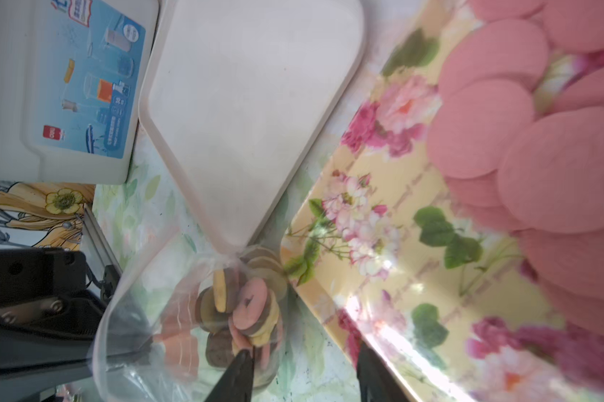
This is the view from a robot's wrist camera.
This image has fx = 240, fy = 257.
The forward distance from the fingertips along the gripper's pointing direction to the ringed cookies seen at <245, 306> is 5.0 cm.
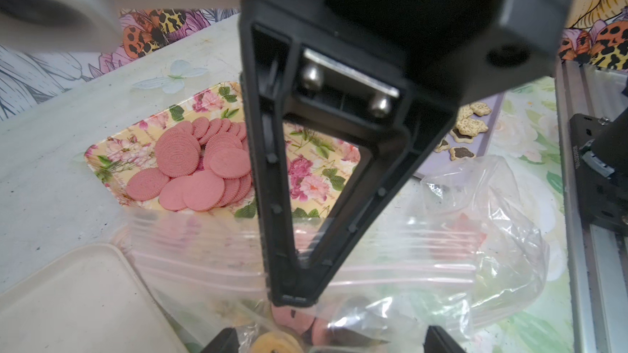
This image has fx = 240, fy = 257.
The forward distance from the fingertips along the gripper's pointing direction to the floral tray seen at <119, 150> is 23.8 cm.
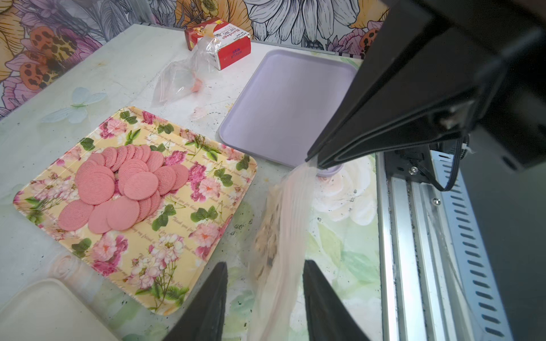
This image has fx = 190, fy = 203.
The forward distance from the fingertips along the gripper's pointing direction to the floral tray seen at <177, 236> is 12.6 cm.
